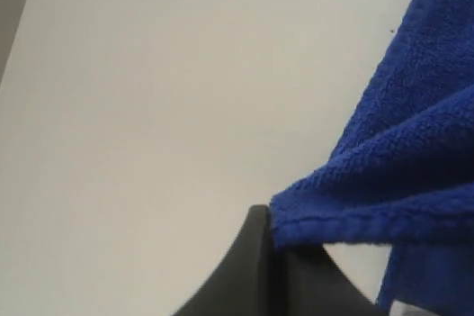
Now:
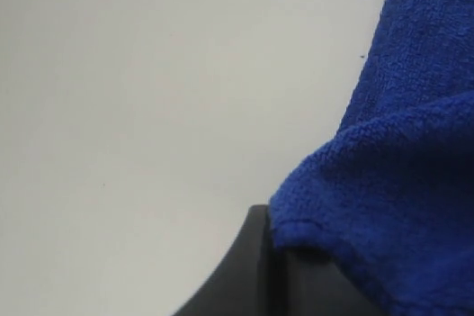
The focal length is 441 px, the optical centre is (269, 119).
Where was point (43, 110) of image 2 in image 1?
[83, 125]
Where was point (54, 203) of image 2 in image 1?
[95, 212]
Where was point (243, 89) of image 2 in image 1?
[272, 107]
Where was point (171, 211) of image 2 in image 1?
[206, 220]
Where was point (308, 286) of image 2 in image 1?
on the gripper
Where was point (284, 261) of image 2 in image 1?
on the gripper
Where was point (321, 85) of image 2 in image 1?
[346, 103]
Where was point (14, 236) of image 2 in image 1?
[58, 243]
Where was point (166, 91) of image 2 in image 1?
[200, 108]
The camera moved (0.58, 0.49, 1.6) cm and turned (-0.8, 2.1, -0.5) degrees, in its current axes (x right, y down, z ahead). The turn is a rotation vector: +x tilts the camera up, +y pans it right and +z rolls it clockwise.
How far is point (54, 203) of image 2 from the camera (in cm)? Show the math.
Same point in image 1: (95, 212)
Lens distortion: small
Without the rotation = (95, 212) rotated by (0.8, -2.1, 0.5) degrees = (76, 205)
Parallax in x = 76 - 54 = 22 px
Pixels from centre = 76 - 269 = -193 px
Depth = (focal length · move right - pixels from centre · move ahead) / parallax = (441 · 0.58 - (-193) · 1.6) / 22 = (255.78 - (-308.8)) / 22 = 564.58 / 22 = 25.7 cm
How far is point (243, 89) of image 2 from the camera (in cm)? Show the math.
Same point in image 1: (272, 107)
Lens distortion: small
Without the rotation = (272, 107) rotated by (0.8, -2.1, 0.5) degrees = (256, 101)
Parallax in x = 256 - 243 = 13 px
Pixels from centre = 256 - 269 = -13 px
Depth = (focal length · move right - pixels from centre · move ahead) / parallax = (441 · 0.58 - (-13) · 1.6) / 13 = (255.78 - (-20.8)) / 13 = 276.58 / 13 = 21.3 cm
